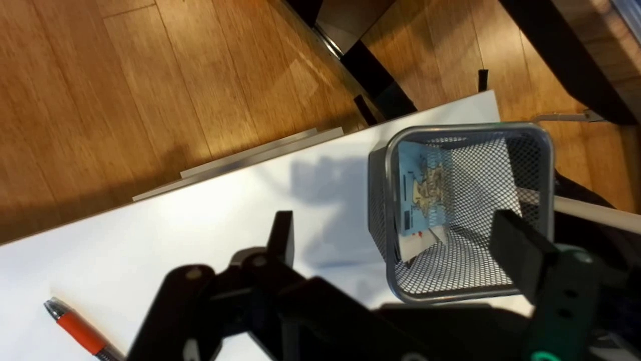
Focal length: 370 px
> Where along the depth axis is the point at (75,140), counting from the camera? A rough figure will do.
Roughly 95 cm.
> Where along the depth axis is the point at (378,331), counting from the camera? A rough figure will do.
Roughly 8 cm.
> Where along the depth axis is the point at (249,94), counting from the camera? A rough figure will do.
Roughly 100 cm.
